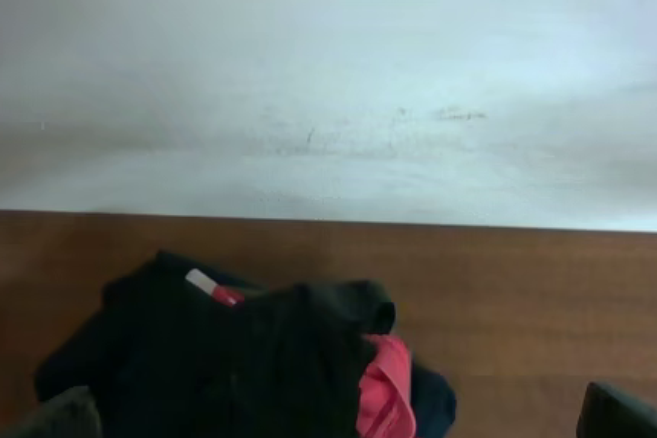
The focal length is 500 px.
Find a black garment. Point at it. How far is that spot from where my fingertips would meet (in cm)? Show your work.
Where the fingertips would meet: pixel (338, 411), depth ≈ 9.5 cm
Black garment: pixel (222, 382), depth ≈ 30.2 cm
Ahead = object depth − fingertip depth = 30.2 − 9.5 = 20.7 cm
Right of the fingertips ≈ -7.3 cm
Down from the fingertips ≈ 5.6 cm
Straight-line distance = √(ahead² + right² + down²) = √(20.7² + (-7.3)² + 5.6²) = 22.7 cm
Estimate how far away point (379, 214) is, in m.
0.498
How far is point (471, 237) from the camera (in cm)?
50.9
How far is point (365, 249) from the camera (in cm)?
50.2
